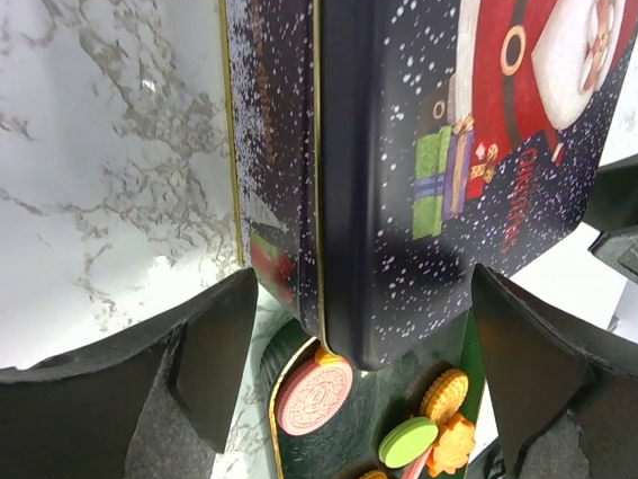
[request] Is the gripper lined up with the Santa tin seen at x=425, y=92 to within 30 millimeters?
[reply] nope
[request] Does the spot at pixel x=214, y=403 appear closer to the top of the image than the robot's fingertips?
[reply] nope
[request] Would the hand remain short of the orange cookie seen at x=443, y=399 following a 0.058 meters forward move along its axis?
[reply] nope
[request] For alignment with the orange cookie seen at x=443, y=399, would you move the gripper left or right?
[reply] right
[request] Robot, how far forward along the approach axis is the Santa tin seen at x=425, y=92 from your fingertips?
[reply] roughly 0.5 centimeters
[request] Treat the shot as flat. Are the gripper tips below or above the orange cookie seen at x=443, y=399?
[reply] above
